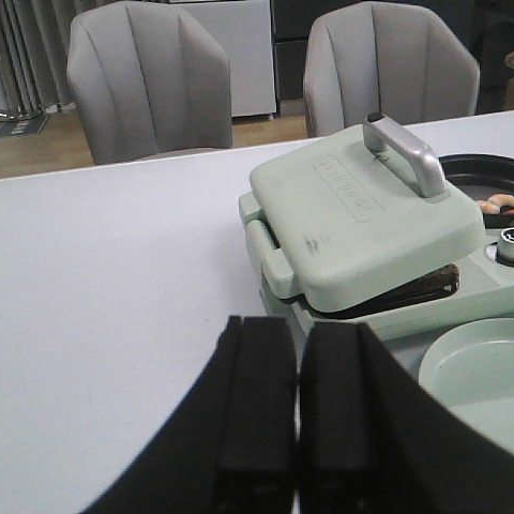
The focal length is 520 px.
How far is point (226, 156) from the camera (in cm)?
91.7
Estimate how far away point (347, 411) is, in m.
0.09
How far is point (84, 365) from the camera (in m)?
0.48
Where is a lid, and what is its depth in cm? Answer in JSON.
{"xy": [361, 220], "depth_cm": 46.5}
